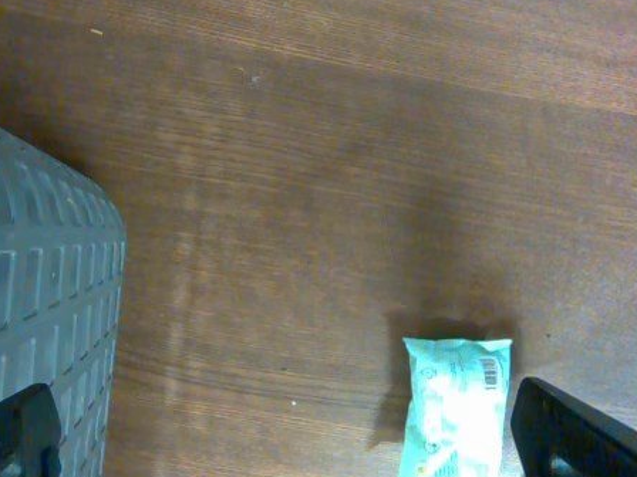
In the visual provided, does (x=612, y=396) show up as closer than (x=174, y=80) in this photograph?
No

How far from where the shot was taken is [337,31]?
0.365 meters

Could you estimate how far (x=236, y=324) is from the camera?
0.364 metres

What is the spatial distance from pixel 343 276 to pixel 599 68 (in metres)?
0.263

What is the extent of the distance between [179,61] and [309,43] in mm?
103

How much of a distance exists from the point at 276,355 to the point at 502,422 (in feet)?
0.580

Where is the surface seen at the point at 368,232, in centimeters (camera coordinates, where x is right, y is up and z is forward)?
(3.9, 0.5, 36.9)

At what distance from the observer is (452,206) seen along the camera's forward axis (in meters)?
0.374

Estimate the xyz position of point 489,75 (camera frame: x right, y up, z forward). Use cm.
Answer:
(13.5, 12.9, 37.4)

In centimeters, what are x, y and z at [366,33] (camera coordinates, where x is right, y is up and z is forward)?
(3.7, 16.2, 36.7)

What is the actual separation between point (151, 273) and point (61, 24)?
0.682 ft

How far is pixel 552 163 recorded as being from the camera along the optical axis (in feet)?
1.244

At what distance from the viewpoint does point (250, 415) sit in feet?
1.202

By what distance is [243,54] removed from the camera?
36.0 centimetres

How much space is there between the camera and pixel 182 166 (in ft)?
1.175

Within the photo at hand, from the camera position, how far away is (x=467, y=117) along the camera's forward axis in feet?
1.225

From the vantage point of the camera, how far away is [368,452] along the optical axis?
37.4 centimetres

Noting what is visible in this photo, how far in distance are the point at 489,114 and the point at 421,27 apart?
8.7cm

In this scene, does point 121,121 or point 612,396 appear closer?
point 121,121

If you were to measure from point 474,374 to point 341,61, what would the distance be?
0.258 m
